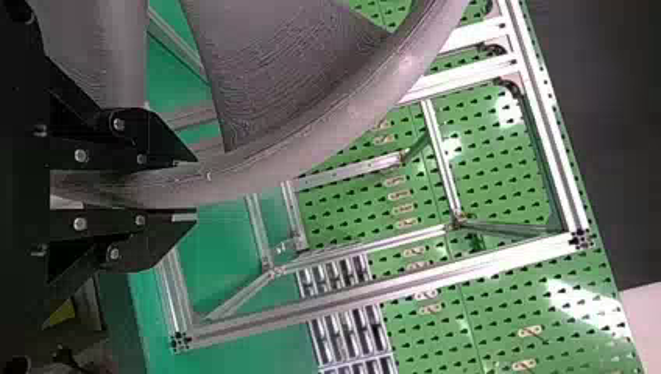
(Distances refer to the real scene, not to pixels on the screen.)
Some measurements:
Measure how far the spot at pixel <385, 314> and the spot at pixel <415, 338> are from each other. About 129 millimetres
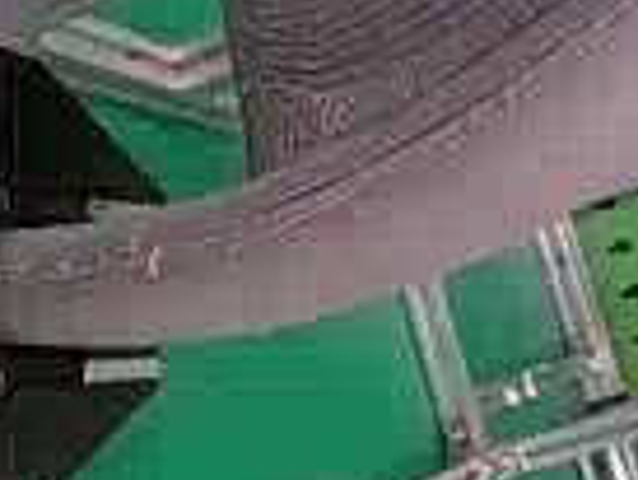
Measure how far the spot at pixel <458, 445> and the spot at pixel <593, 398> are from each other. About 423 millimetres
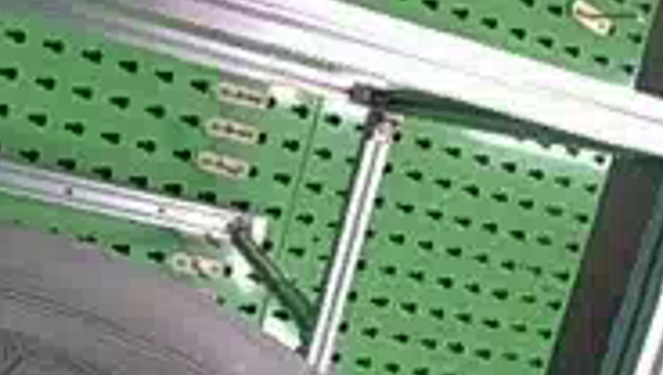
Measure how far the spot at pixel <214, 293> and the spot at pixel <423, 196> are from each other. About 349 millimetres
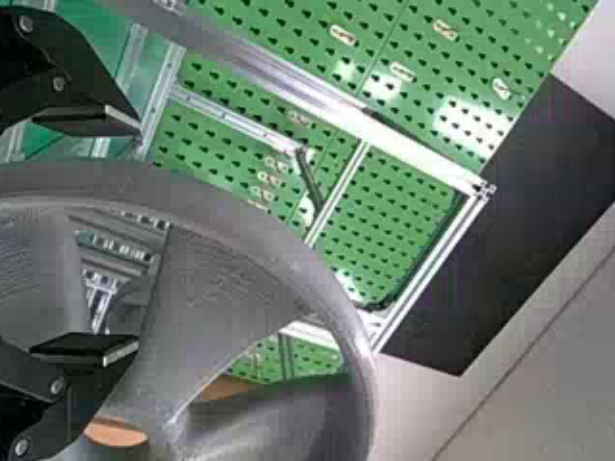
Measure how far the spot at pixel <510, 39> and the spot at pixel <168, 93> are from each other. About 970 millimetres
